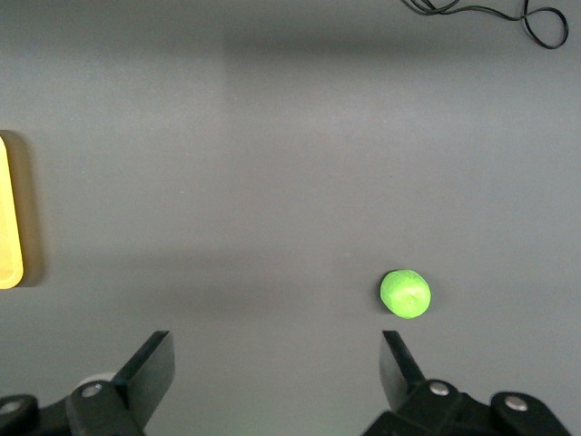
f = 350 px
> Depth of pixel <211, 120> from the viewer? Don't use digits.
Fifty-six centimetres
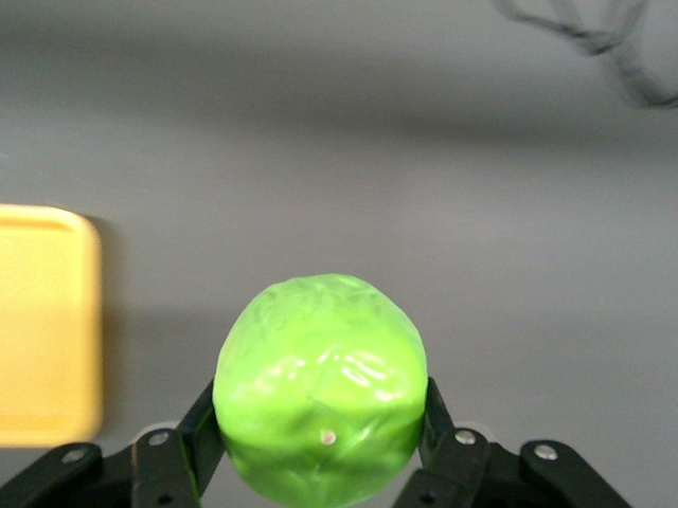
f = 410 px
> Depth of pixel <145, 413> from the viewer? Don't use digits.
Forty-nine centimetres
